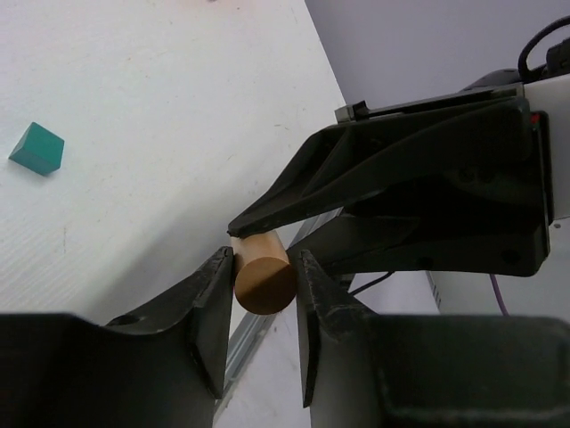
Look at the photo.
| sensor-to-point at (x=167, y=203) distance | 0.354 m. |
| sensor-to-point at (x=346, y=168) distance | 0.173 m. |
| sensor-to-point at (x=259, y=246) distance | 0.139 m. |
